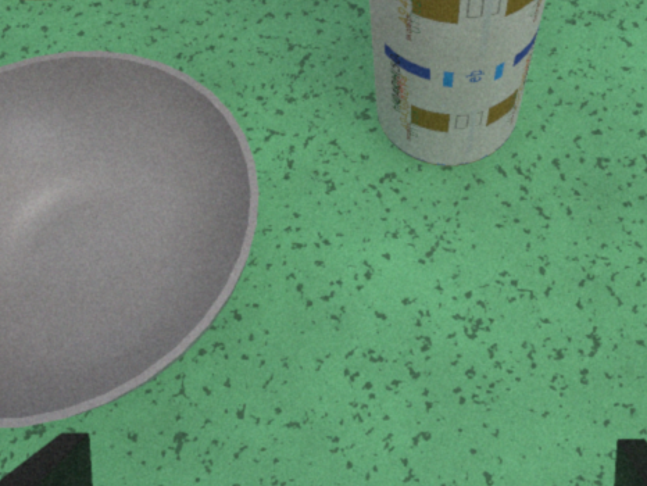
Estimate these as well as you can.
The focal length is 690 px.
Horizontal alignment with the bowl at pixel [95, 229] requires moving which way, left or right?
left
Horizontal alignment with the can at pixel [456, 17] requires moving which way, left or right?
right
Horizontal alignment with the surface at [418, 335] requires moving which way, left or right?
right
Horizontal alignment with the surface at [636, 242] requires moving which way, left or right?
right
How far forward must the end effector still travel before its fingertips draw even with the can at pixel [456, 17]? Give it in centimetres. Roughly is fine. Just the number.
11
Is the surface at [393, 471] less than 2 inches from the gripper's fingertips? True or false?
False
